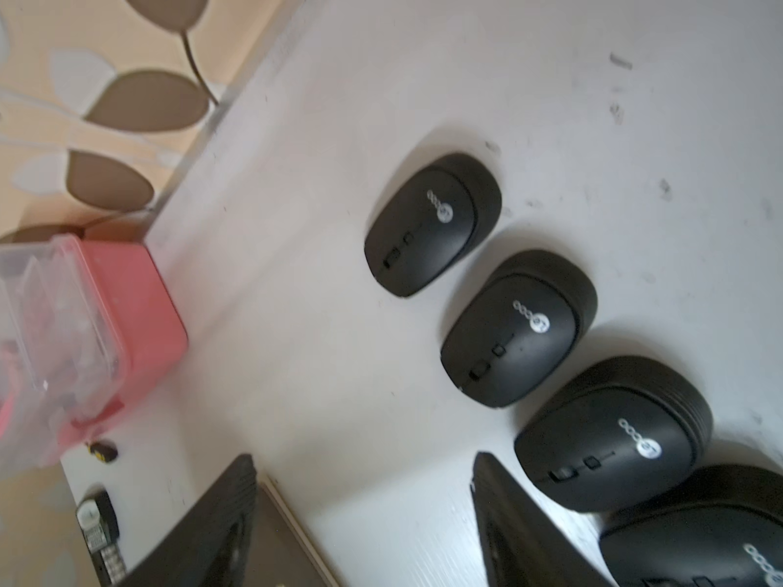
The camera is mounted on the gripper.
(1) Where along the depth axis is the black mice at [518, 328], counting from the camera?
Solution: 18.1 centimetres
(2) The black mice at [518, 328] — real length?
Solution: 9.4 centimetres
